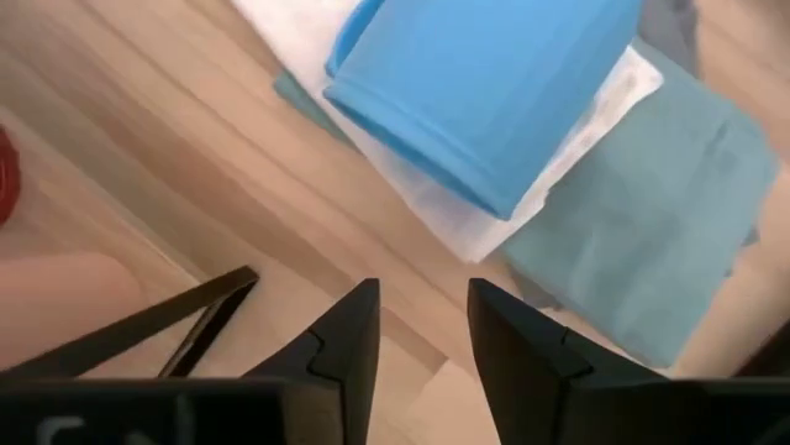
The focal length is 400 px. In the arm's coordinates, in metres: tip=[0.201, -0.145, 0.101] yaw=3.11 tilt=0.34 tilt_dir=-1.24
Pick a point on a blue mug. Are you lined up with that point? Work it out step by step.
Blue mug: at (467, 76)
Going straight down, the gripper lands at: (437, 251)
Offset right in the picture: about 0.010 m
Offset up in the picture: about 0.064 m
Picture right, in the arm's axes = (cos(yaw), sin(yaw)) = (cos(3.11), sin(3.11)) = (-1.000, 0.032)
Picture up, in the arm's axes = (-sin(yaw), cos(yaw)) = (-0.032, -1.000)
Move = offset right * picture right + offset up * picture up = 0.010 * (-1.000, 0.032) + 0.064 * (-0.032, -1.000) = (-0.012, -0.064) m
Goal = tip + move = (0.201, -0.145) + (-0.012, -0.064) = (0.189, -0.209) m
Length of the move = sqrt((-0.012)^2 + (-0.064)^2) = 0.065 m
Lined up (within 0.02 m)? 0.065 >= 0.02, so no
